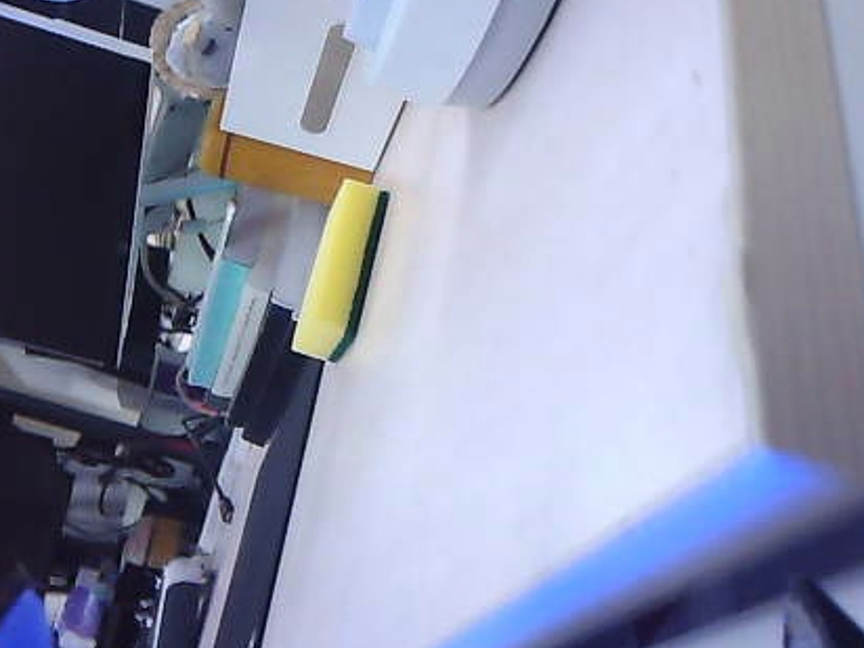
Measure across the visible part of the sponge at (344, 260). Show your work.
Actual size ≈ 11.4 cm
Edges: (319, 356), (365, 184)
Size in the image = √((365 - 319)² + (356 - 184)²) = 178 px
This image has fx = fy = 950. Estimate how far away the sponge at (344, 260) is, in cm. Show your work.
Distance = focal length · actual size / size in the image = 950 · 11.4 / 178 = 60.8 cm
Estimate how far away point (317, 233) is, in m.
0.791
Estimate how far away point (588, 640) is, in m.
0.229
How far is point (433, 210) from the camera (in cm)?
45.2
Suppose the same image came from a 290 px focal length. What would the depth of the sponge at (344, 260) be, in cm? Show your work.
Distance = focal length · actual size / size in the image = 290 · 11.4 / 178 = 18.6 cm
